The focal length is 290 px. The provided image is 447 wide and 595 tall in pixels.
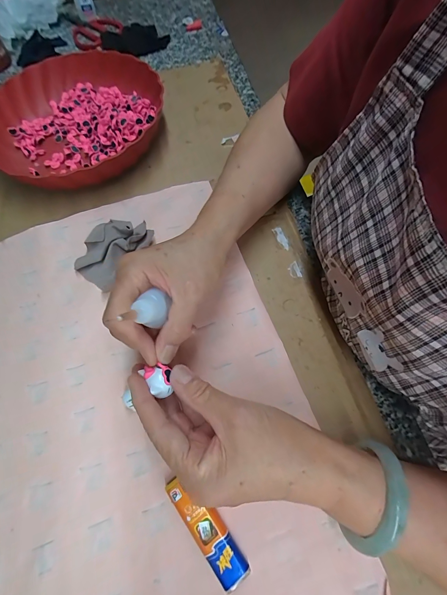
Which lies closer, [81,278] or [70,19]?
[81,278]

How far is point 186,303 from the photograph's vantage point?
208 millimetres

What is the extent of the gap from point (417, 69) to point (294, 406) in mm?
244

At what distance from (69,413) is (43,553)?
102 millimetres

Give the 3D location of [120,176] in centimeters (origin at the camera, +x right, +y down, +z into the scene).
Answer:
(-13.6, -15.7, 37.2)

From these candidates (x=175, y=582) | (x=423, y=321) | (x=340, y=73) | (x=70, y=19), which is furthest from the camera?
(x=70, y=19)

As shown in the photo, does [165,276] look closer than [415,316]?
No

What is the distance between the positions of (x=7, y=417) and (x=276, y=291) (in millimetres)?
287

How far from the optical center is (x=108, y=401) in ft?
0.850

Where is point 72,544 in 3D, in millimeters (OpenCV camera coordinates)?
(-119, 195, 216)

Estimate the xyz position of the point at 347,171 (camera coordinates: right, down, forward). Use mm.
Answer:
(90, -92, 219)

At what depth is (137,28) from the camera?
523 mm

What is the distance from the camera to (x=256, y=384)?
10.41 inches

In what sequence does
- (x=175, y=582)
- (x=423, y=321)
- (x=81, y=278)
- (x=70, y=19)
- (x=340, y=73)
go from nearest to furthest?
(x=423, y=321), (x=175, y=582), (x=340, y=73), (x=81, y=278), (x=70, y=19)

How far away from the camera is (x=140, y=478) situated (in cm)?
23.5

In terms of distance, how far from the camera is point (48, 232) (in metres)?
0.340

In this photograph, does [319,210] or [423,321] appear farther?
[319,210]

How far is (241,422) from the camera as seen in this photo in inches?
6.79

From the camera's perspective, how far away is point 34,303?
30.3 cm

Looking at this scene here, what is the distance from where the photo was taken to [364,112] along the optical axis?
0.202 m

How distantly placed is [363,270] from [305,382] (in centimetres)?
12.0

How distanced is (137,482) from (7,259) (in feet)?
0.944

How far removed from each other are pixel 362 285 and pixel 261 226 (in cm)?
16.7
